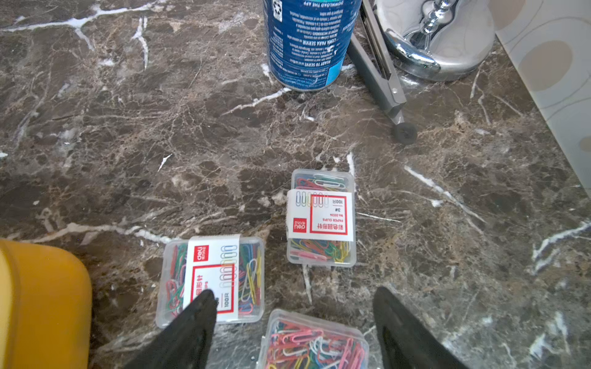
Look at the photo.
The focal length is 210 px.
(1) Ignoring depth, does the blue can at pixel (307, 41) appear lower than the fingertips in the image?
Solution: no
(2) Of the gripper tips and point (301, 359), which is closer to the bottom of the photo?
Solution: point (301, 359)
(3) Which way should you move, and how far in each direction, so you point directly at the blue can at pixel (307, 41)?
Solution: right: 0.9cm, up: 10.9cm
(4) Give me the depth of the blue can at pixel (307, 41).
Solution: around 17.0cm
